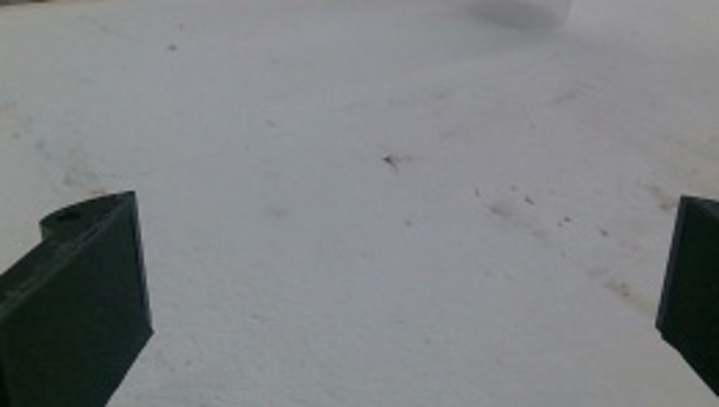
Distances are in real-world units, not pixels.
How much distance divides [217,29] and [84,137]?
0.480ft

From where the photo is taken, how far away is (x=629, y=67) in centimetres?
38.2

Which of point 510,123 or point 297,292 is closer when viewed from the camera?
point 297,292

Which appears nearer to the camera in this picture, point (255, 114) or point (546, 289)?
point (546, 289)

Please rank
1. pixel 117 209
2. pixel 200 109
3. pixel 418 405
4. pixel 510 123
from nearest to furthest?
pixel 117 209 < pixel 418 405 < pixel 200 109 < pixel 510 123

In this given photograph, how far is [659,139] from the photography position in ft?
0.985

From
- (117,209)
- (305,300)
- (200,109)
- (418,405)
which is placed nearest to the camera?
(117,209)

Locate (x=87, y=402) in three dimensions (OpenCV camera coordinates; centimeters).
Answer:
(-3.6, 2.6, 7.8)

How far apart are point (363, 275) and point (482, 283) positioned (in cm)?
3.9

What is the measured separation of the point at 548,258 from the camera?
0.210 m

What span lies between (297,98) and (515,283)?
0.488 ft

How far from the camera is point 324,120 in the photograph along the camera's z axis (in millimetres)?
279

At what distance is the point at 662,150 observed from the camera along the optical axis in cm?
29.1

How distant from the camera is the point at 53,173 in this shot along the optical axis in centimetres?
22.1

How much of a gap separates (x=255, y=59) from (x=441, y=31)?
13.7cm

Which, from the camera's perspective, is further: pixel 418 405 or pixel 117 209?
pixel 418 405

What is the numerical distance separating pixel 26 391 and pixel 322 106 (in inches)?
9.25

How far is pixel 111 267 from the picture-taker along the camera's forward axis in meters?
0.088

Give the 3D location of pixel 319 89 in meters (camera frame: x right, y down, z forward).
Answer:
(-0.020, -0.057, 0.305)

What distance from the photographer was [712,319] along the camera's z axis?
3.63 inches

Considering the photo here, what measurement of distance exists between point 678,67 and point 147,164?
0.339 meters

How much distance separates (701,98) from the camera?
354mm

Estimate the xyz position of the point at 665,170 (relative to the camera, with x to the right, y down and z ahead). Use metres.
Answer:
(0.138, -0.015, 0.273)
